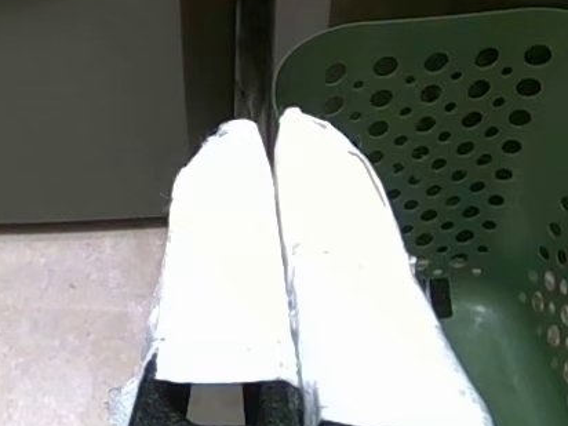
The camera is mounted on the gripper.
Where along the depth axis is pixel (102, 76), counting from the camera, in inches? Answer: 30.9 inches
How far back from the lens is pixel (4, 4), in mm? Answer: 715 millimetres
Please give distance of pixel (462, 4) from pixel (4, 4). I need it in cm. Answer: 36.8 centimetres
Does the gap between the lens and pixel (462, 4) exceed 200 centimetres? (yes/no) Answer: no
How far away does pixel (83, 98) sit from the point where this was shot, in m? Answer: 0.802 metres
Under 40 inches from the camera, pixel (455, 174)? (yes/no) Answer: yes
